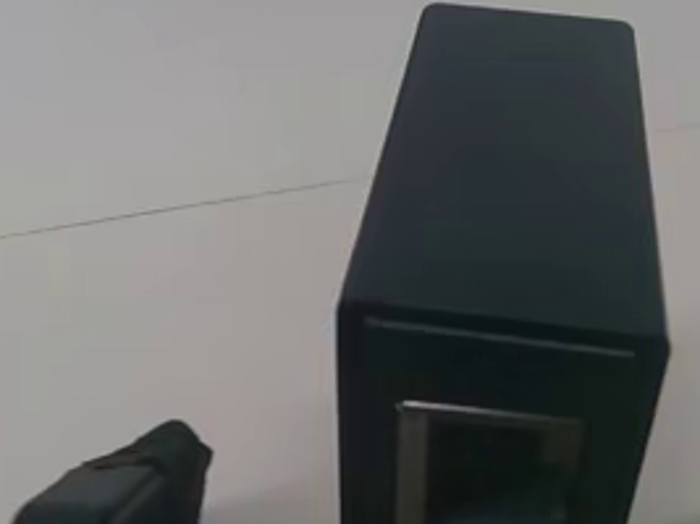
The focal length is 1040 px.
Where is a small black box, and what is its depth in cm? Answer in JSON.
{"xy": [502, 326], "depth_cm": 6.9}
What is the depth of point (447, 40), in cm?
10.6
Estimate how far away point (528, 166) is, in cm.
8.6
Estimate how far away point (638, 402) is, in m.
0.069
